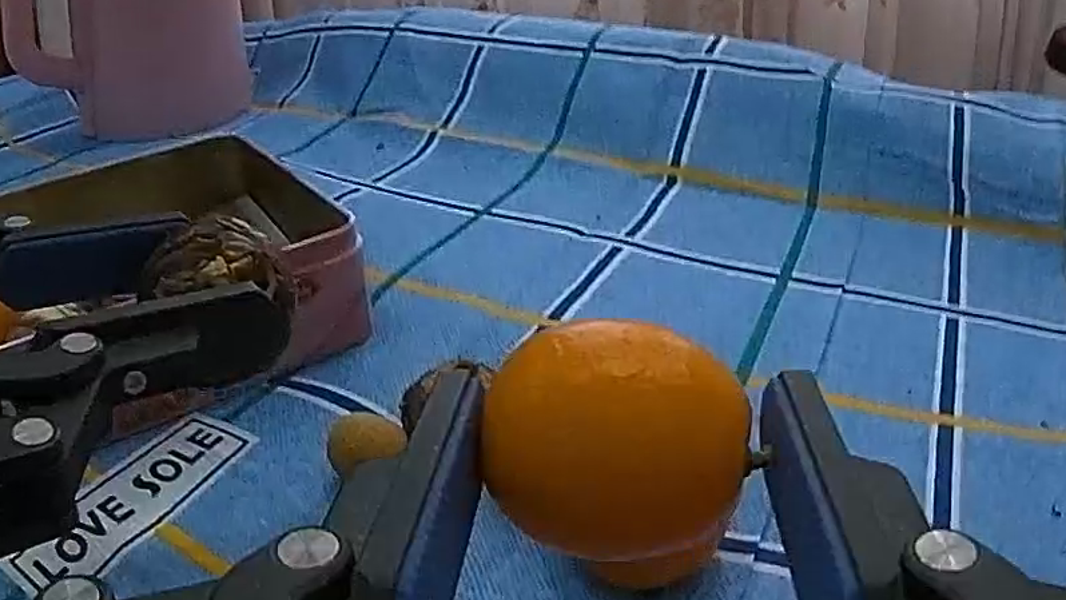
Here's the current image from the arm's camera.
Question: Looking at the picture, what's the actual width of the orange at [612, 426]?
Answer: 3.8 cm.

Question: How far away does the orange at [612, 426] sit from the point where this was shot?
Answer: 10.3 cm.

